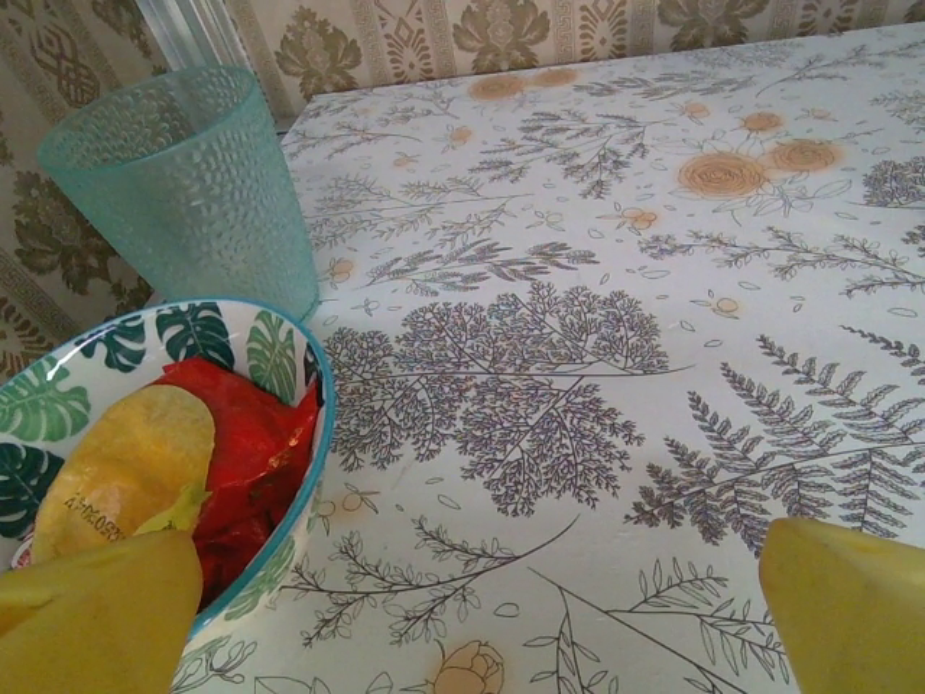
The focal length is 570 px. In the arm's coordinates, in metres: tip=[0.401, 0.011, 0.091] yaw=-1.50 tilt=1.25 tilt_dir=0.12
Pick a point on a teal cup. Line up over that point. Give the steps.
Teal cup: at (188, 188)
Going straight down, the gripper lands at: (523, 682)
Offset right in the picture ≈ -0.091 m
Offset up in the picture ≈ 0.124 m
Picture right, in the arm's axes = (cos(yaw), sin(yaw)) = (cos(-1.50), sin(-1.50)) = (0.071, -0.997)
Picture up, in the arm's axes = (-sin(yaw), cos(yaw)) = (0.997, 0.071)
Move = offset right · picture right + offset up · picture up = -0.091 · (0.071, -0.997) + 0.124 · (0.997, 0.071) = (0.117, 0.100) m
New position = tip + move = (0.401, 0.011) + (0.117, 0.100) = (0.518, 0.111) m
Length of the move = √(0.117² + 0.100²) = 0.154 m
Lined up already (within 0.02 m)? 0.154 ≥ 0.02, so no
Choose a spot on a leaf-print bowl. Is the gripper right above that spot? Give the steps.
Leaf-print bowl: at (315, 420)
Going straight down, the gripper lands at: (523, 682)
Offset right in the picture ≈ -0.047 m
Offset up in the picture ≈ 0.050 m
Picture right, in the arm's axes = (cos(yaw), sin(yaw)) = (cos(-1.50), sin(-1.50)) = (0.071, -0.997)
Picture up, in the arm's axes = (-sin(yaw), cos(yaw)) = (0.997, 0.071)
Move = offset right · picture right + offset up · picture up = -0.047 · (0.071, -0.997) + 0.050 · (0.997, 0.071) = (0.047, 0.050) m
New position = tip + move = (0.401, 0.011) + (0.047, 0.050) = (0.448, 0.061) m
Length of the move = √(0.047² + 0.050²) = 0.069 m
Lined up (within 0.02 m)? 0.069 ≥ 0.02, so no
